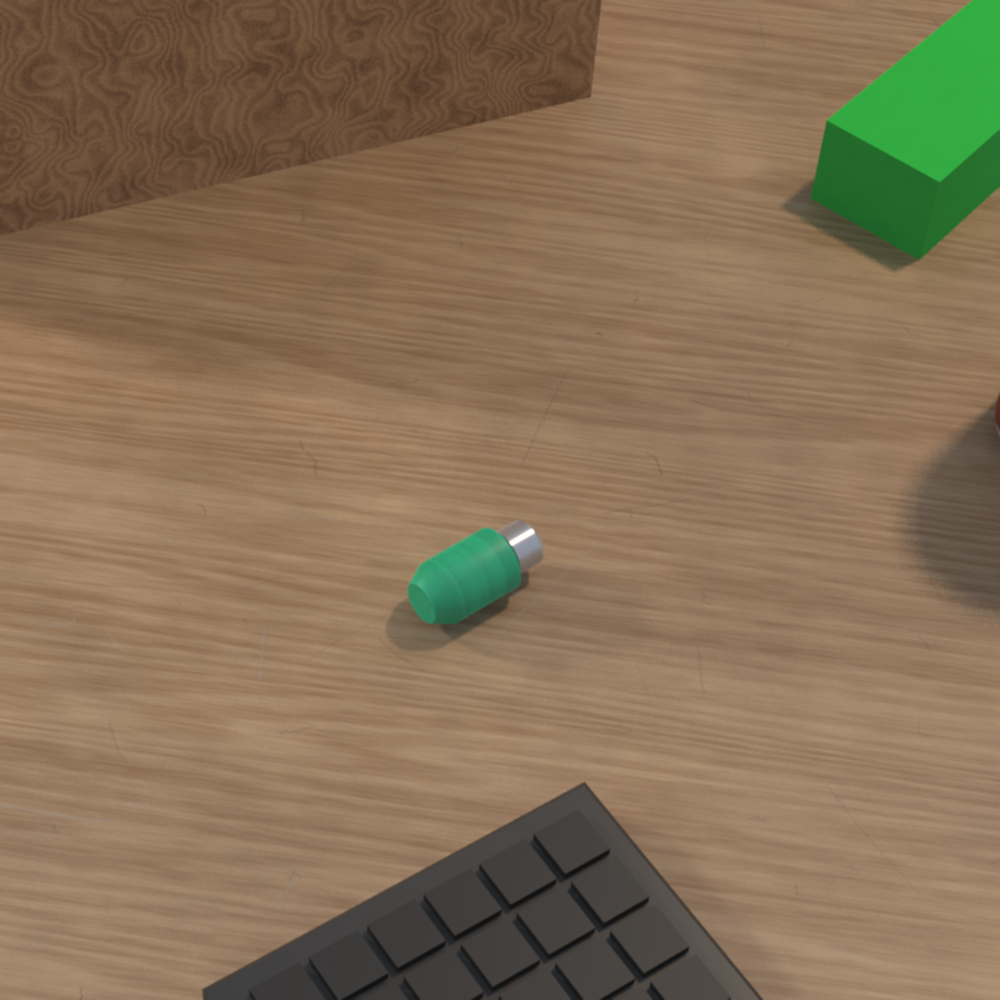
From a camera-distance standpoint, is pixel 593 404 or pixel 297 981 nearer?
pixel 297 981

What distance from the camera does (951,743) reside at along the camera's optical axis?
73.0 centimetres

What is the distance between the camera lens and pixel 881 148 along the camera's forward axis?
85.8cm

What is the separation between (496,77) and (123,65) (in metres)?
0.152

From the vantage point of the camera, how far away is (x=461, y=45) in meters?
0.881

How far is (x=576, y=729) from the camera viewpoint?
2.380ft

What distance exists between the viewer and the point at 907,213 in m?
0.867

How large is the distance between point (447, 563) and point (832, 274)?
0.218 m

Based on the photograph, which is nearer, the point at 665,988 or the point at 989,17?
the point at 665,988

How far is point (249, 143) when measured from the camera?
0.873m

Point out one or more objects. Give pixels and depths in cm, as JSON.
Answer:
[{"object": "plug", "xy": [474, 572], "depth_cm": 73.8}]

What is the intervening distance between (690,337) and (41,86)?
0.805 feet

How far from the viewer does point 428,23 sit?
0.866 meters

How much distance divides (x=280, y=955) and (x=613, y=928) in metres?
0.094

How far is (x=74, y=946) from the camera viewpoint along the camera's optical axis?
0.665 m

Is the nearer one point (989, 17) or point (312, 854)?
point (312, 854)

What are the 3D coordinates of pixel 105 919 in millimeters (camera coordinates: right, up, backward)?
(-113, -120, -672)

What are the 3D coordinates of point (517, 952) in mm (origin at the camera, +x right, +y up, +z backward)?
(5, -126, -653)
